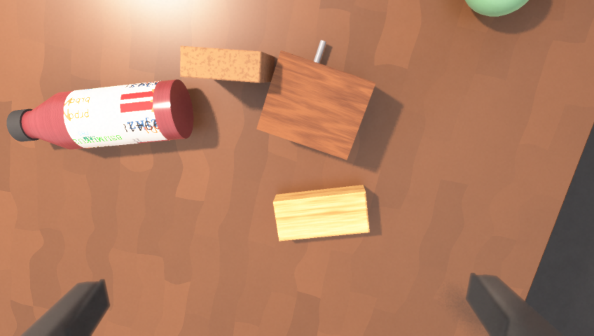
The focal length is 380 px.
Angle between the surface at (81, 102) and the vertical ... 54 degrees
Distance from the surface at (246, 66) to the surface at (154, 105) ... 9.4 centimetres
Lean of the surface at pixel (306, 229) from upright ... 90 degrees
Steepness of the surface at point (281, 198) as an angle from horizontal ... 88 degrees
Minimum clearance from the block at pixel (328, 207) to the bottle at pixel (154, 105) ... 9.9 centimetres
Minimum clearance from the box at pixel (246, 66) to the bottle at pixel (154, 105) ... 2.2 centimetres
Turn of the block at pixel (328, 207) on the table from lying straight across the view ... 8 degrees
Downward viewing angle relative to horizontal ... 76 degrees
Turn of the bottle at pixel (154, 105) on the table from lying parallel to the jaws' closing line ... 6 degrees
